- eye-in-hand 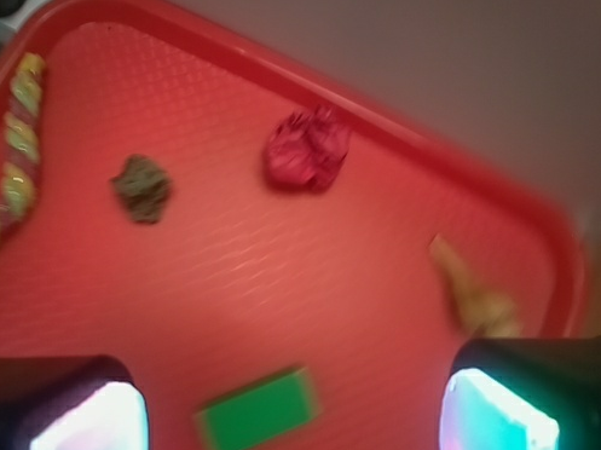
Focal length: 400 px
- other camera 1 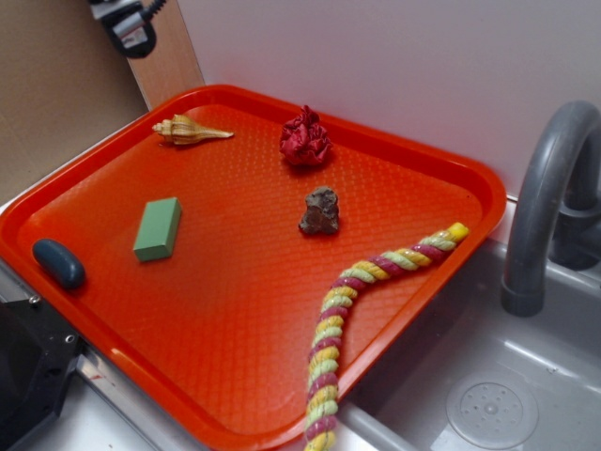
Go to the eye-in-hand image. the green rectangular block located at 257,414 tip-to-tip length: 77 millimeters
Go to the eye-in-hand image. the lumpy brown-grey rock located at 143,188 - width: 36 millimeters
